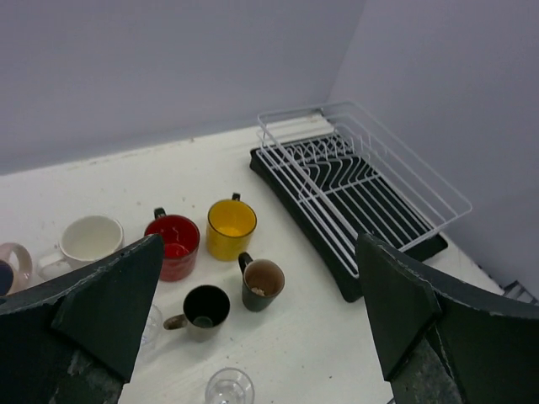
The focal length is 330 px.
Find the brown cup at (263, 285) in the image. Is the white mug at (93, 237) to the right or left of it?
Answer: Left.
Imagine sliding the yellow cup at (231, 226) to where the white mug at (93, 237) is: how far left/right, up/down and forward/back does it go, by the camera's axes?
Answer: 0.191 meters to the left, 0.007 meters down, 0.153 meters back.
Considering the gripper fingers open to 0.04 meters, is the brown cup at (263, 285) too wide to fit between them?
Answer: Yes.
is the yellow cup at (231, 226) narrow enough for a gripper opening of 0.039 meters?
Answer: No.
